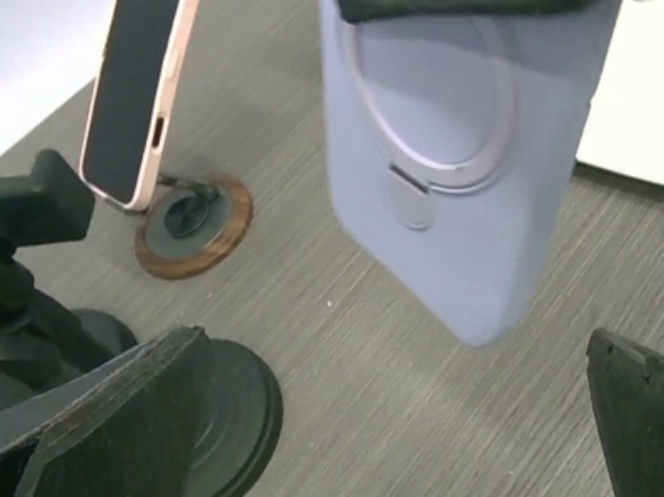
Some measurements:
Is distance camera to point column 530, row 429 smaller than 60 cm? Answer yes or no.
Yes.
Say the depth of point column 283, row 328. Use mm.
415 mm.
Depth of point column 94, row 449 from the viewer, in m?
0.098 m.
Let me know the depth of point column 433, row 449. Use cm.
33.3 cm.
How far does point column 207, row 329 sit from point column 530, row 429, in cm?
21.8 cm.
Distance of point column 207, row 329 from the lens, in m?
0.437 m.
